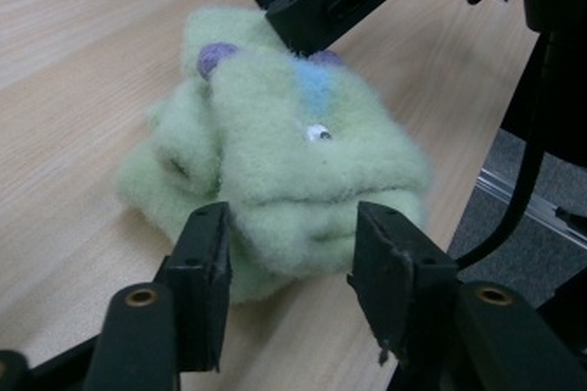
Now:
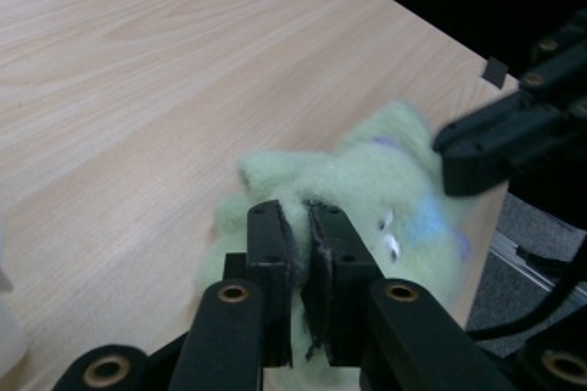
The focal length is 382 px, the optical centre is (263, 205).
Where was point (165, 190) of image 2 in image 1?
[101, 107]
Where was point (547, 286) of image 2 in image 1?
out of view
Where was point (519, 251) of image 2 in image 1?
[559, 213]
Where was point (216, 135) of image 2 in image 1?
[164, 55]
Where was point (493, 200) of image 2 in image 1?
[491, 112]
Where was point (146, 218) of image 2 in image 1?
[77, 134]
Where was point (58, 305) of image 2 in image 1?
out of view
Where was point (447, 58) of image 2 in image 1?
out of view
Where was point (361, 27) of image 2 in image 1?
out of view
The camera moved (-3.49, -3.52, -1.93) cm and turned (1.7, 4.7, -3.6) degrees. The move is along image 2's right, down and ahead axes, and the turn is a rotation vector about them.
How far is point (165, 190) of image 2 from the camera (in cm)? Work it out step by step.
In image 1: (101, 107)
Lens distortion: small
With the camera's turn undone = (101, 107) rotated by (-1.7, -4.7, 3.6) degrees = (71, 104)
Disparity in x = 71 − 165 = -94 px
Pixels from centre = 71 − 263 = -192 px
Depth = (focal length × move right − pixels from centre × move ahead) ÷ disparity = (382 × (-3.49) − (-192) × (-1.93)) ÷ (-94) = (-1333.18 − 370.56) ÷ (-94) = -1703.74 ÷ (-94) = 18.1 cm
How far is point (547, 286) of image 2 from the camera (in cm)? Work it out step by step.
In image 1: out of view, so can't triangulate
Depth by eye ≈ 114.1 cm
